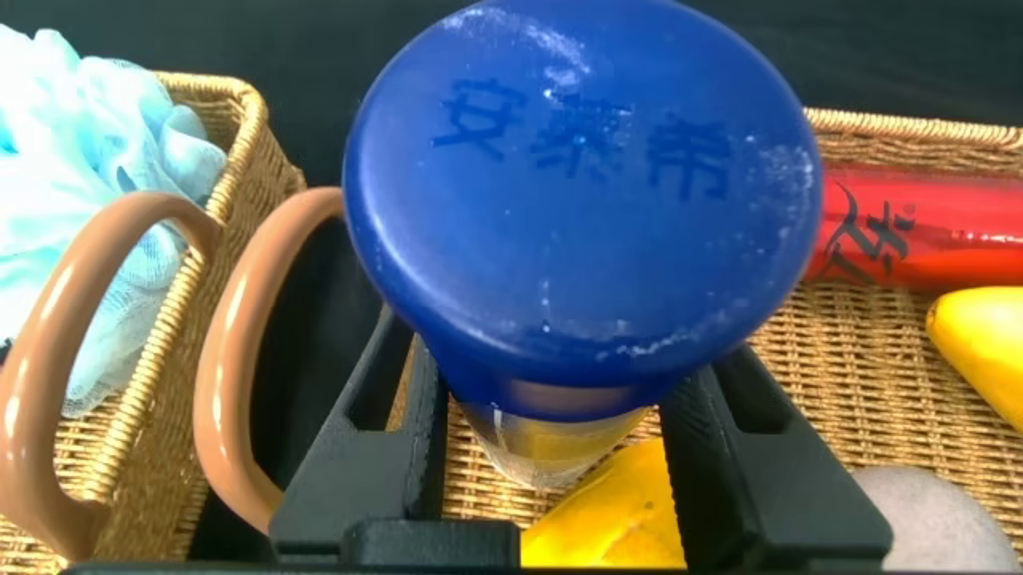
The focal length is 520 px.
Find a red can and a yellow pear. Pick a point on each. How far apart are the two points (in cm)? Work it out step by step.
Red can: pixel (919, 240), depth: about 22.7 cm
Yellow pear: pixel (979, 336), depth: about 21.1 cm
Difference in the image plane: about 4.3 cm
Depth difference = 22.7 - 21.1 = 1.6 cm
Straight-line distance = sqrt(difference in the image plane^2 + depth difference^2) = sqrt(4.3^2 + 1.6^2) = 4.6 cm
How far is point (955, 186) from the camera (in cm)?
23.3
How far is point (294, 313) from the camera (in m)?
0.267
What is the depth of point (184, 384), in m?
0.200
